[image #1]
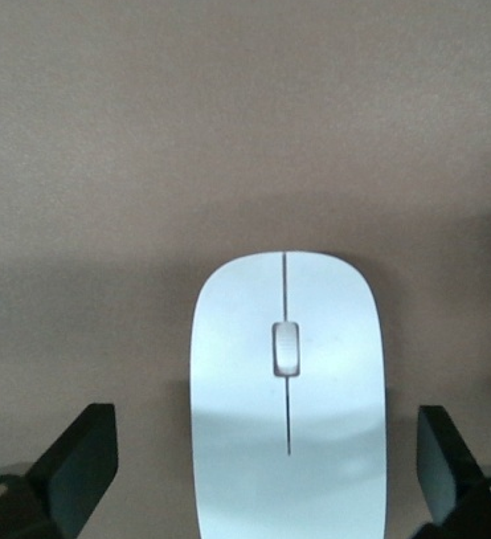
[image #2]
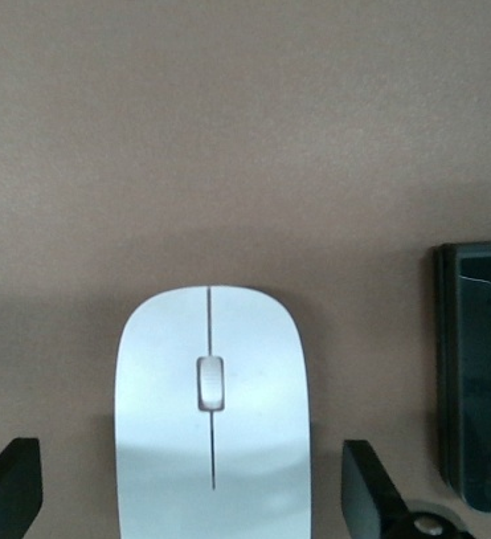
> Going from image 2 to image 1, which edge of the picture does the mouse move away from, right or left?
left
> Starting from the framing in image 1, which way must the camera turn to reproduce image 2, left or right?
right
